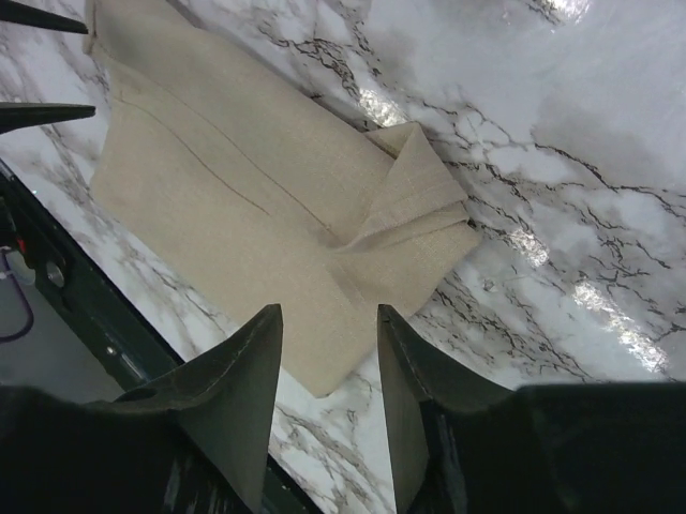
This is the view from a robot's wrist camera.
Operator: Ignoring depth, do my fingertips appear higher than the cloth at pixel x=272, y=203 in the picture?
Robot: no
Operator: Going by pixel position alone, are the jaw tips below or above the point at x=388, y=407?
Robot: above
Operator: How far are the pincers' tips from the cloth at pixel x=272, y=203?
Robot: 5.0 in
